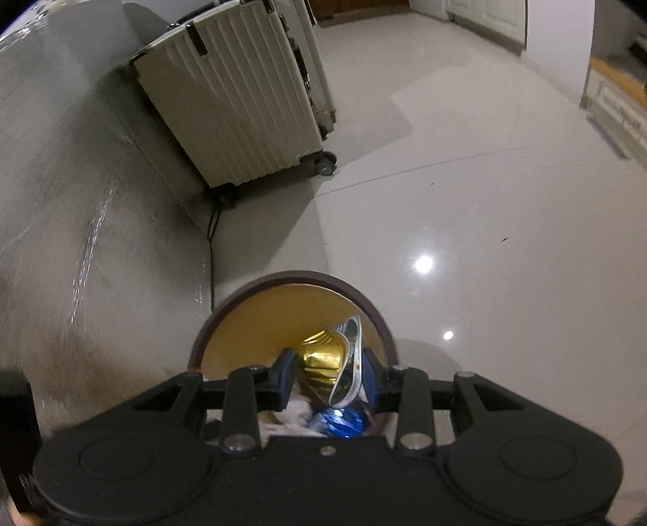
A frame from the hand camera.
Query: camera to the blue wrapper near x=337, y=421 distance pls
Result: 358 millimeters
Query: Compute the depth of the crushed gold foil cup near x=327, y=359 in camera coordinates.
Result: 129 millimeters
Query: Which of point x=425, y=69 or point x=197, y=277 is the shorter distance from the camera?
Result: Point x=197, y=277
Query: Which one is more in the foreground, point x=559, y=148 or point x=88, y=303?
Result: Point x=88, y=303
